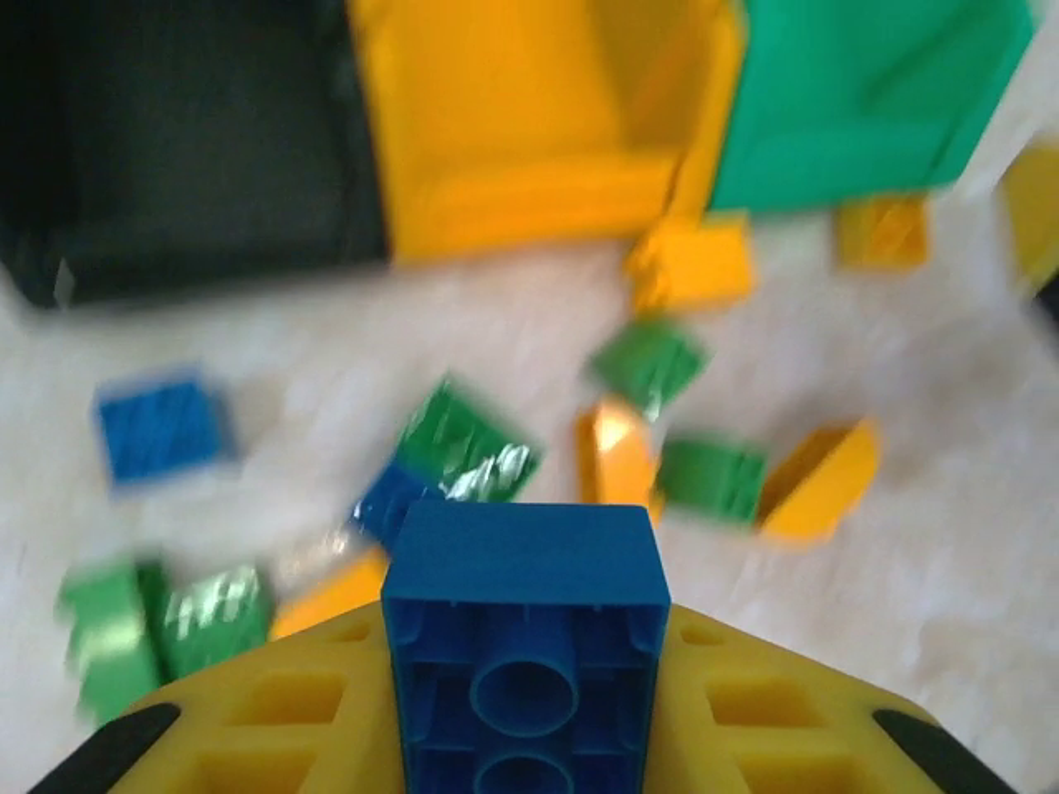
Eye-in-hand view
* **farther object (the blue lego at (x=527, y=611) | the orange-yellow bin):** The orange-yellow bin.
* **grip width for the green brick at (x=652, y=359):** 0.034 metres.
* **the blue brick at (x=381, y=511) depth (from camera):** 0.226 metres.
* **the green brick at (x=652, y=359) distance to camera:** 0.243 metres.
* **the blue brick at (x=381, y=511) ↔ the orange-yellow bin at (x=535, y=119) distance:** 0.175 metres.
